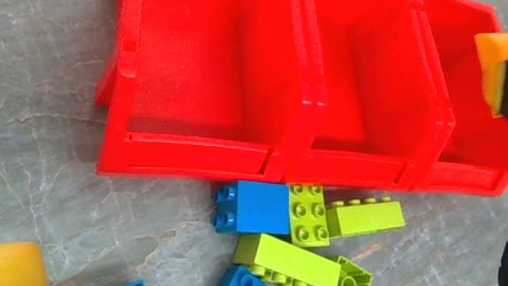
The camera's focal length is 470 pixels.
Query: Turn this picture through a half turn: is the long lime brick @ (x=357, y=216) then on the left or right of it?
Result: left
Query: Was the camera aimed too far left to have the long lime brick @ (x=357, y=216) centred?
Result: yes
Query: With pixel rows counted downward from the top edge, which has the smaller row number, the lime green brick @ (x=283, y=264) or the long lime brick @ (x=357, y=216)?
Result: the long lime brick
